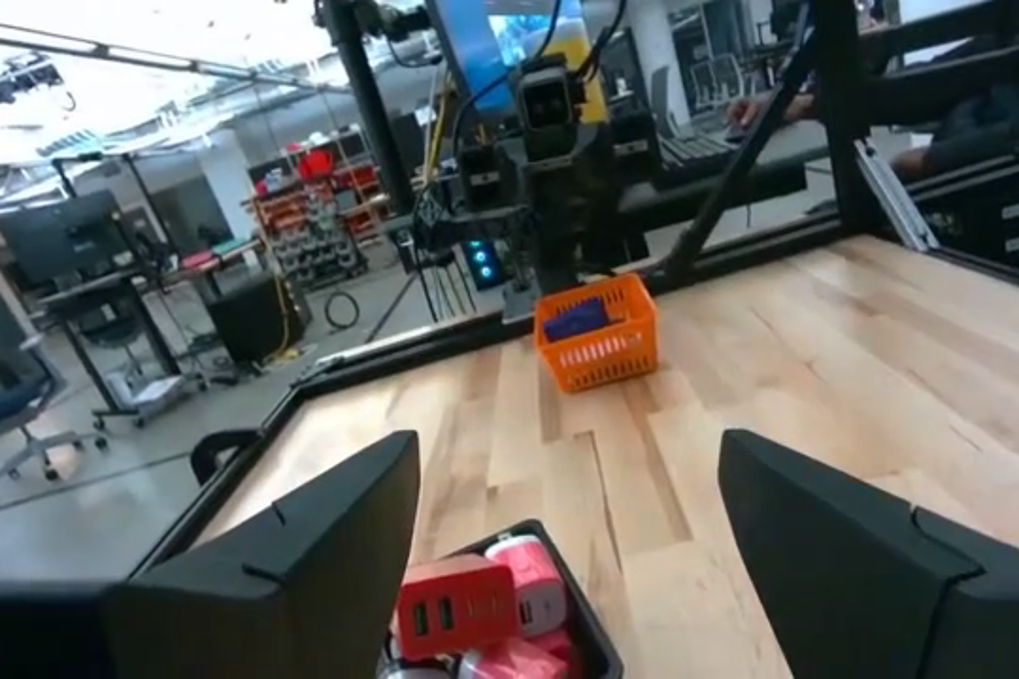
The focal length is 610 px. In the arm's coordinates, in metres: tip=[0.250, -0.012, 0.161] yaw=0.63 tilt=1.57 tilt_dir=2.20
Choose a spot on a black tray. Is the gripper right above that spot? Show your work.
Black tray: at (593, 640)
Spot straight below the gripper: below the picture
Offset right in the picture: about -0.024 m
Offset up in the picture: about 0.091 m
Picture right, in the arm's axes = (cos(yaw), sin(yaw)) = (cos(0.63), sin(0.63)) = (0.808, 0.589)
Picture up, in the arm's axes = (-sin(yaw), cos(yaw)) = (-0.589, 0.808)
Move = offset right * picture right + offset up * picture up = -0.024 * (0.808, 0.589) + 0.091 * (-0.589, 0.808) = (-0.073, 0.059) m
Goal = tip + move = (0.250, -0.012) + (-0.073, 0.059) = (0.177, 0.047) m
Length of the move = sqrt((-0.073)^2 + 0.059^2) = 0.094 m
Lined up (within 0.02 m)? 0.094 >= 0.02, so no
